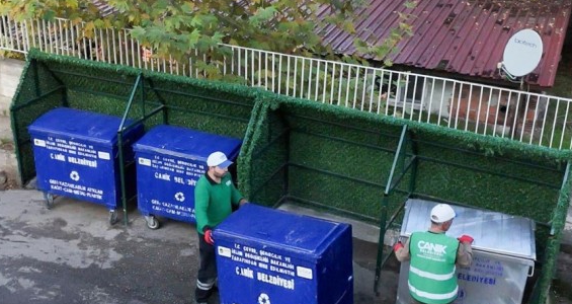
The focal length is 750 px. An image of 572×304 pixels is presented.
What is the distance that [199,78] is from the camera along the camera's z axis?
8361mm

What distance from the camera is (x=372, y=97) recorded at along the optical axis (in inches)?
318

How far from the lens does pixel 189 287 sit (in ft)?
23.1

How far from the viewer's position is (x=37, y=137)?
820 cm

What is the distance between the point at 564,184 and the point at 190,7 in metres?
4.52

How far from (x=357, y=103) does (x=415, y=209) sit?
6.54ft

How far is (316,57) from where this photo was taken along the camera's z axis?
9.59 m

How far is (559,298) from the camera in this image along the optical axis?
705cm

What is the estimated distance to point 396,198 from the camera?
7.70 meters

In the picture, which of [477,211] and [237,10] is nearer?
[477,211]

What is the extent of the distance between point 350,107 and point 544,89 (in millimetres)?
4539

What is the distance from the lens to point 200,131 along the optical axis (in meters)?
8.29

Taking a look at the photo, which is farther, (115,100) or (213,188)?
(115,100)

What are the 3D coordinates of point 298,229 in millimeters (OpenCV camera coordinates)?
(96, 613, 5891)

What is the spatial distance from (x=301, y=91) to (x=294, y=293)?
324cm

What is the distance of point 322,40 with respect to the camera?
9.91m

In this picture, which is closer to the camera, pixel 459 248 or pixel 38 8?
pixel 459 248

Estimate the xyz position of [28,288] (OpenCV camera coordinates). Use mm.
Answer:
(-2423, 1283, 6974)

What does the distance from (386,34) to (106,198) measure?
557 cm

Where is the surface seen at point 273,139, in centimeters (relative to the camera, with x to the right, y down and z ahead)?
(-12, -13, 762)

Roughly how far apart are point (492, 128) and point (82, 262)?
448 centimetres

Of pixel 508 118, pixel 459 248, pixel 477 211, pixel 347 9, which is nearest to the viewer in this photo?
pixel 459 248

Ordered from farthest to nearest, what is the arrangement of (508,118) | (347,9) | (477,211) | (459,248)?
1. (347,9)
2. (508,118)
3. (477,211)
4. (459,248)
